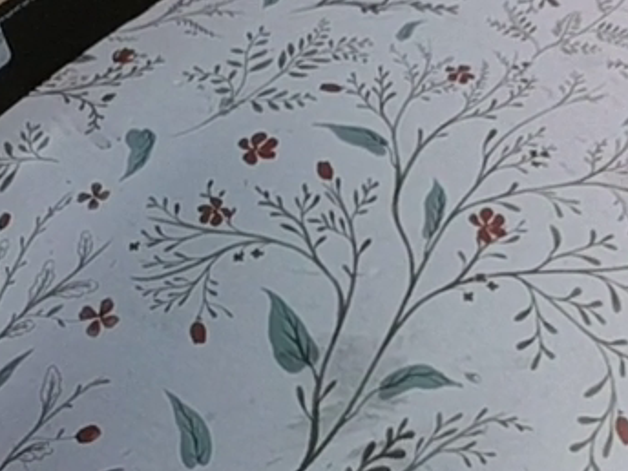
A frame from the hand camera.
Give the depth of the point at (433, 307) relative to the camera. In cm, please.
21.0cm
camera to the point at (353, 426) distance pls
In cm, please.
18.5cm
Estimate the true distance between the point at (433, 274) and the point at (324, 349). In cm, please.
4.9cm
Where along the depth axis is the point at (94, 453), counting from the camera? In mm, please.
176mm
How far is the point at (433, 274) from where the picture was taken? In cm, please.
21.7cm
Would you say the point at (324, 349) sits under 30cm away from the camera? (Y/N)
Y
